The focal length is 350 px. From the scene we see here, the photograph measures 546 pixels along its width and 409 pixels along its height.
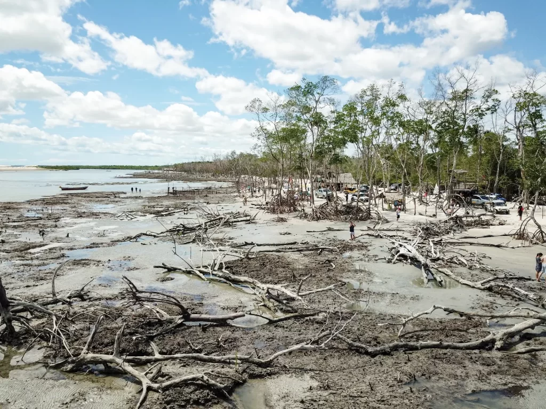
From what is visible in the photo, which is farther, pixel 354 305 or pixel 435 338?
pixel 354 305

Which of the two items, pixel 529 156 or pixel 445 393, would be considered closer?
pixel 445 393

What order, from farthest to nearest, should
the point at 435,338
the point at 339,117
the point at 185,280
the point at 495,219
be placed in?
1. the point at 339,117
2. the point at 495,219
3. the point at 185,280
4. the point at 435,338

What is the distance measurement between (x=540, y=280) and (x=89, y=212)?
35672 millimetres

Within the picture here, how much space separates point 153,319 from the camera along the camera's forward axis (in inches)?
353

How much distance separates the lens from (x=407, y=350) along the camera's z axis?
7645mm

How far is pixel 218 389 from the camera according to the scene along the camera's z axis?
20.2 ft

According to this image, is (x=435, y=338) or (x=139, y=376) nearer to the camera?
(x=139, y=376)

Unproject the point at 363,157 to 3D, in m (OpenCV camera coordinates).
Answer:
(8.73, -4.53, 33.78)

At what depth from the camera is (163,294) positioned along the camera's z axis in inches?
334

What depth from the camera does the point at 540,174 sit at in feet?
66.1

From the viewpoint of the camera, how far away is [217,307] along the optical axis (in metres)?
10.6

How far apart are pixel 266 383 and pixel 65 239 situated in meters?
19.7

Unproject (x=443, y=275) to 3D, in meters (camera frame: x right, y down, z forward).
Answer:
(6.61, 2.74, 13.66)

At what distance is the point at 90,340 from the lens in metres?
6.78

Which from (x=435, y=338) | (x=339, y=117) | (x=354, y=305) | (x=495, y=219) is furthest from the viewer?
(x=339, y=117)

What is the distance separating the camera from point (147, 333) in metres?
8.27

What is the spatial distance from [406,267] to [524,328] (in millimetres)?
6858

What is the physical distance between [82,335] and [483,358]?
8947 mm

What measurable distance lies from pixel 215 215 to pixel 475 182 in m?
35.4

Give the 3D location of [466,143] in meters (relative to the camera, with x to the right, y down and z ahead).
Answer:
(17.82, -5.61, 32.34)

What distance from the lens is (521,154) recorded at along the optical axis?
31.3 meters

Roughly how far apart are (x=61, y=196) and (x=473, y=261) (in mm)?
55991
